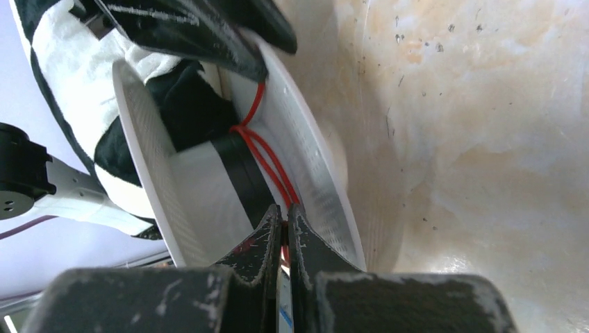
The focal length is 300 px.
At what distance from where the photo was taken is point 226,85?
22.7cm

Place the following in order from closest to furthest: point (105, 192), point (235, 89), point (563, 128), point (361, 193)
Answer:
point (563, 128), point (361, 193), point (235, 89), point (105, 192)

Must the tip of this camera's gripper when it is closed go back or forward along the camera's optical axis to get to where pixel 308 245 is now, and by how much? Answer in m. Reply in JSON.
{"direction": "back", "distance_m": 0.057}

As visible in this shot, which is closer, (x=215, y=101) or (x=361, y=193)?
(x=361, y=193)

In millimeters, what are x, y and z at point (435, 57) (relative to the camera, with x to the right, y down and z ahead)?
(54, -43, 114)

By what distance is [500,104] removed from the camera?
9.8cm

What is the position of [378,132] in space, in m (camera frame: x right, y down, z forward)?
(0.042, -0.018, 0.151)

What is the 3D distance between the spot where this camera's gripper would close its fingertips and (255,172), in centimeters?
3.9

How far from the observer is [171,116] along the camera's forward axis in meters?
0.222

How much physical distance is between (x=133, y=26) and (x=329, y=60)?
0.104m

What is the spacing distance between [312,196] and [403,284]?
0.115 meters

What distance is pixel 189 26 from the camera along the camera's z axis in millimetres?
132

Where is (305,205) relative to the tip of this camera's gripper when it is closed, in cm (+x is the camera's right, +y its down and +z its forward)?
(1.0, -0.1, 1.2)

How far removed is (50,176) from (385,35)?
1.353 feet

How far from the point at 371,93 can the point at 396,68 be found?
0.020 meters

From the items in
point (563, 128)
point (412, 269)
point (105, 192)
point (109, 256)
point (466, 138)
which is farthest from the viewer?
point (109, 256)

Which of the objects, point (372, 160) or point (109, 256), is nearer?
point (372, 160)

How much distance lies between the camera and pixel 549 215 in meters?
0.093

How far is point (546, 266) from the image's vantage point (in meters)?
0.097

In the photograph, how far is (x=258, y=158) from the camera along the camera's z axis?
17.8 centimetres

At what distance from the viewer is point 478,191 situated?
112mm

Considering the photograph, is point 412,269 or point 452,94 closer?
point 452,94

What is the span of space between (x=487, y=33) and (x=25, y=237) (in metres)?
0.981

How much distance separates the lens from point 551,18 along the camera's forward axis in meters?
0.081

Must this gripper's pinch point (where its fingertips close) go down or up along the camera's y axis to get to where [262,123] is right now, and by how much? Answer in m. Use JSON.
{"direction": "up", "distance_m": 0.048}

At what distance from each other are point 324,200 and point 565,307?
8.9cm

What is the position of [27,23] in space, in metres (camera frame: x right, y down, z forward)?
(-0.274, -0.149, 0.305)
